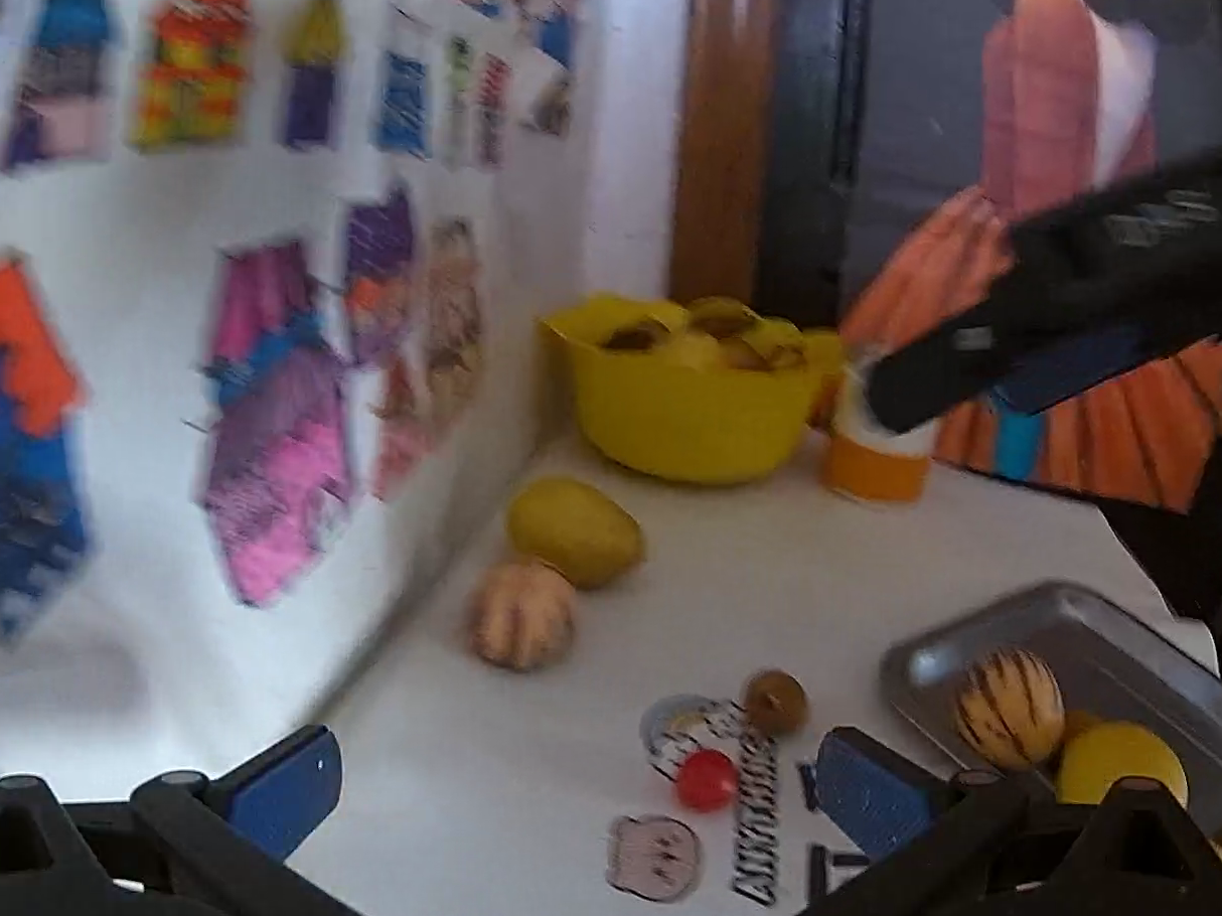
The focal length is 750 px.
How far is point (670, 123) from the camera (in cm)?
55.4
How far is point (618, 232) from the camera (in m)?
0.609
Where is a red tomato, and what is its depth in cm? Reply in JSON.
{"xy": [706, 780], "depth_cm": 26.2}
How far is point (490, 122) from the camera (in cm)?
34.3
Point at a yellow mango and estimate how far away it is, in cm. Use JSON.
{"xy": [574, 530], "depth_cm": 37.5}
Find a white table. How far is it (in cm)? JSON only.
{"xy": [774, 549], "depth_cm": 45.4}
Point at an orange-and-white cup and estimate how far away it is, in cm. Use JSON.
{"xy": [874, 468], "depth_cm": 50.6}
